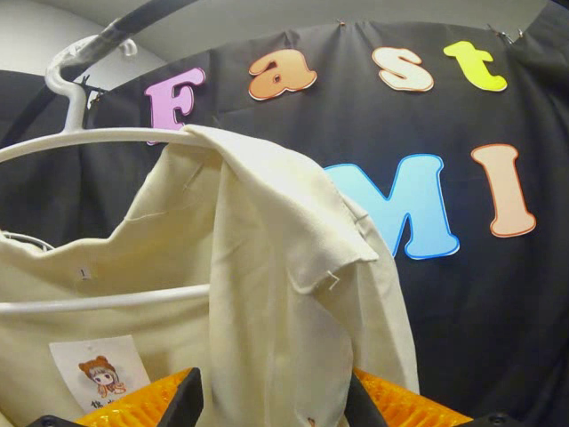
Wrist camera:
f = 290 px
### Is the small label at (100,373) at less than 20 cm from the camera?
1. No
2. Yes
2

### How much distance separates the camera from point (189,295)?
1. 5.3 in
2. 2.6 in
1

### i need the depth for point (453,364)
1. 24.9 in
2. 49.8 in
1

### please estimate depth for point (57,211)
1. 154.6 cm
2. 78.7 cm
2

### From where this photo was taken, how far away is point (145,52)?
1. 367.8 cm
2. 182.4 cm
2

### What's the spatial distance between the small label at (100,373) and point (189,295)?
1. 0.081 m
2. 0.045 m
1

